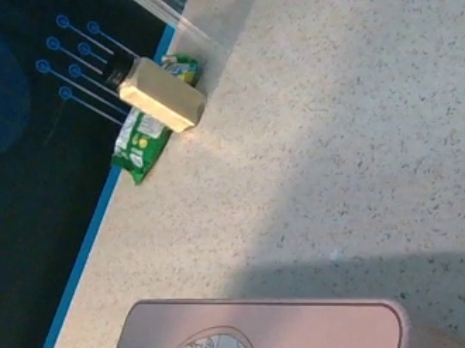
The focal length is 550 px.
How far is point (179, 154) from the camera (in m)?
0.635
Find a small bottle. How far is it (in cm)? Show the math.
Location: (140, 79)
Edge pixels: (108, 61), (198, 120)
Size in the image = sqrt((198 - 108)**2 + (120 - 61)**2) = 108 px
Real size ~ 11.0 cm
Depth = focal length * real size / size in the image = 550 * 11.0 / 108 = 56.0 cm
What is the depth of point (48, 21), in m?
0.755
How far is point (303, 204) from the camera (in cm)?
43.3
